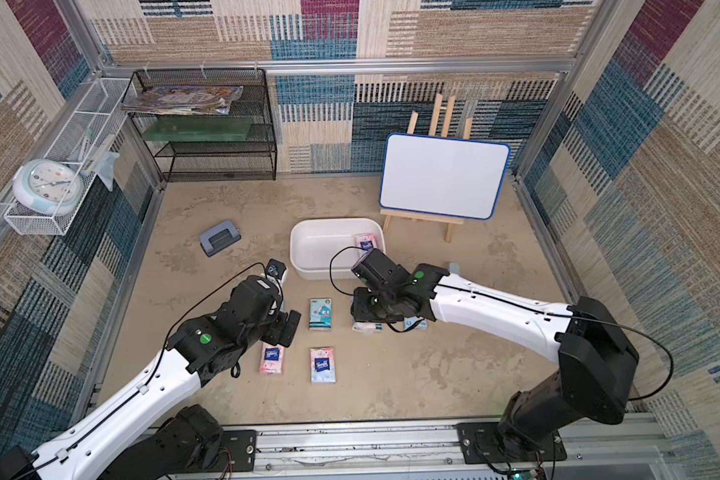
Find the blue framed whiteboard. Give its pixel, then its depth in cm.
(418, 173), 95.4 cm
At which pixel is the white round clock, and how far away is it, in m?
(51, 187), 0.684 m
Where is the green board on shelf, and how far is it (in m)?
(160, 128), 1.031 m
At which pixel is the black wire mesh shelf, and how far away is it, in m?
(200, 124), 1.093 m
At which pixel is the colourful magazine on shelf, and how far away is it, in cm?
(197, 99), 87.2 cm
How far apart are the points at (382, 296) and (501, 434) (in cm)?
32.9
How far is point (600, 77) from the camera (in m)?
0.901
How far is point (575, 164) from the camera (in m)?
1.005
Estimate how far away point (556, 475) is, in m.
0.702
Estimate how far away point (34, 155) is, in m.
0.728
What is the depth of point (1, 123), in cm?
66.9
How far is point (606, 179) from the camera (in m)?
0.897
